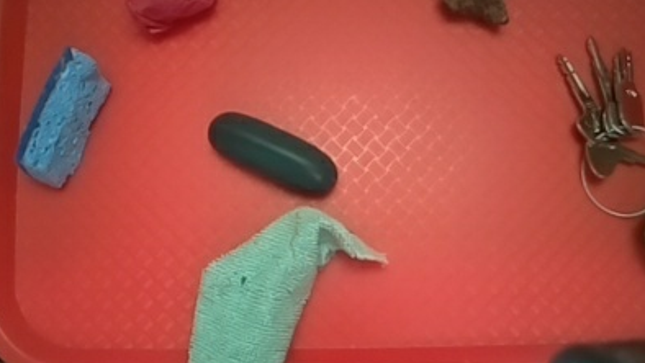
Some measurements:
- The blue sponge width in centimeters?
= 2.9
- Quick question, how long is the blue sponge in centimeters?
= 6.9
